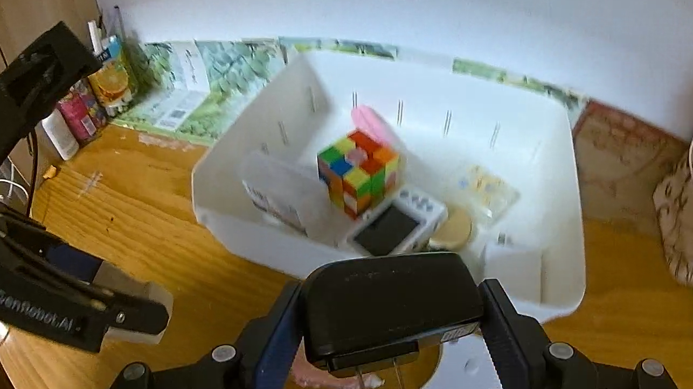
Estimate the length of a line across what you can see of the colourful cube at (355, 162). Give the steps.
Physical size ~ 6.9 cm
Opposite edges: (340, 139), (379, 201)
Size in pixels = sqrt((379 - 340)**2 + (201 - 139)**2) = 73 px
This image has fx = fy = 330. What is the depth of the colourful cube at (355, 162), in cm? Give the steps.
Depth = focal length * physical size / size in pixels = 330 * 6.9 / 73 = 31.2 cm
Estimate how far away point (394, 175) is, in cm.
31.5
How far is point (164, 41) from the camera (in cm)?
38.9
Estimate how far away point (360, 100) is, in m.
0.399
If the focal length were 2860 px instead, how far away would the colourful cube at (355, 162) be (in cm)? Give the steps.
Depth = focal length * physical size / size in pixels = 2860 * 6.9 / 73 = 270.3 cm
